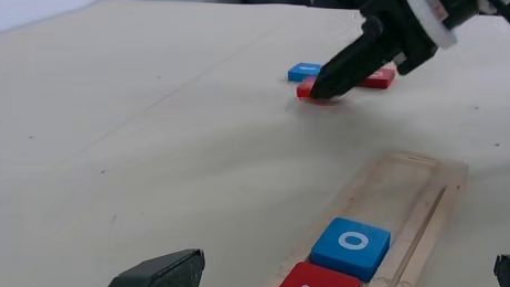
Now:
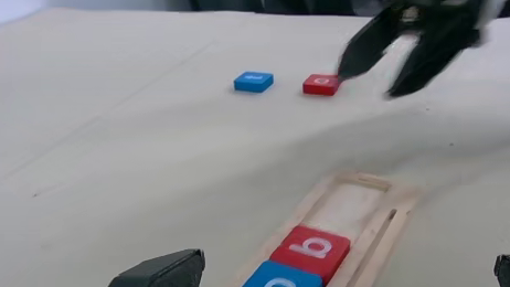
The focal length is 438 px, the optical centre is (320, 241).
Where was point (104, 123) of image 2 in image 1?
[163, 107]
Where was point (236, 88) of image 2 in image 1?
[290, 79]
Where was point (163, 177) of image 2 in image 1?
[220, 158]
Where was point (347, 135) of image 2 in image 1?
[398, 125]
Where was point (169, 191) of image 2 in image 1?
[226, 171]
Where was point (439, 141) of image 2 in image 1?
[491, 134]
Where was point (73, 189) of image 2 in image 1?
[136, 166]
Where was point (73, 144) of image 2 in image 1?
[135, 125]
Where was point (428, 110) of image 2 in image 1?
[480, 104]
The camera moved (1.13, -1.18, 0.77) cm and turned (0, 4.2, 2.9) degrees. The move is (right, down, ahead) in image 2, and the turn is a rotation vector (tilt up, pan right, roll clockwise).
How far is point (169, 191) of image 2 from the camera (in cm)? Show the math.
In image 1: (226, 171)
Lens distortion: small
With the camera's turn undone = (226, 171) rotated by (0, -4.2, -2.9) degrees = (188, 175)
Parallax in x = 188 − 169 = 19 px
Pixels from centre = 188 − 320 = -132 px
Depth = (focal length × move right − pixels from centre × move ahead) / parallax = (438 × 1.13 − (-132) × 0.77) / 19 = (494.94 − (-101.64)) / 19 = 596.58 / 19 = 31.4 cm
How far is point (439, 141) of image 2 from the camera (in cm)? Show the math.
In image 1: (491, 134)
Lens distortion: small
With the camera's turn undone = (491, 134) rotated by (0, -4.2, -2.9) degrees = (450, 129)
Parallax in y = 129 − 141 = -12 px
Pixels from centre = 129 − 241 = -112 px
Depth = (focal length × move down − pixels from centre × move ahead) / parallax = (438 × (-1.18) − (-112) × 0.77) / (-12) = (-516.84 − (-86.24)) / (-12) = -430.6 / (-12) = 35.9 cm
